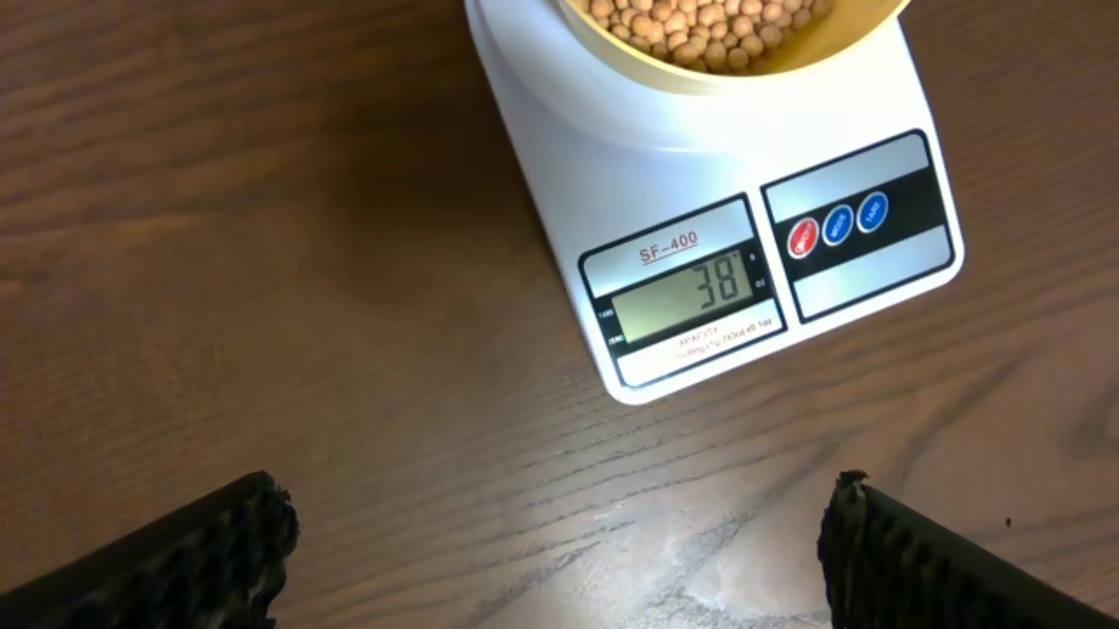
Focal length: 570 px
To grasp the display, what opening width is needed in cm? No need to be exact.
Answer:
2
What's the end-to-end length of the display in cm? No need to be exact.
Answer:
5
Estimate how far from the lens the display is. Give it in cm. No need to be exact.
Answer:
21
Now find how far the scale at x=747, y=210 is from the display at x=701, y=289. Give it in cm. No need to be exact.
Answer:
3
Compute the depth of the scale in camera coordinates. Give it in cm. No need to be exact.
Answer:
21
